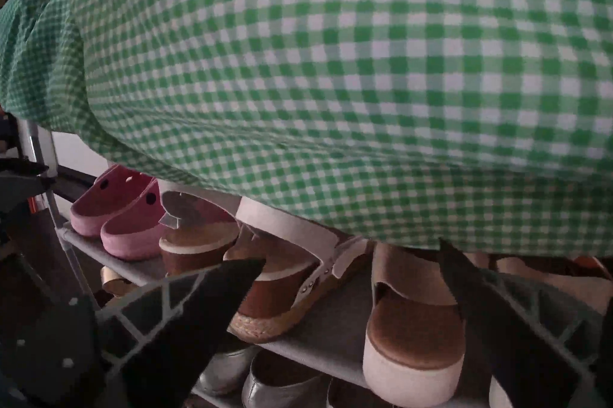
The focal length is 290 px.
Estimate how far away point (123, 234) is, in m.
0.29
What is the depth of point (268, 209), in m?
0.19
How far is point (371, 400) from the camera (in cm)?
27.0
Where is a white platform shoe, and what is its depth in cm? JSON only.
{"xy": [415, 350], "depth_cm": 15.7}
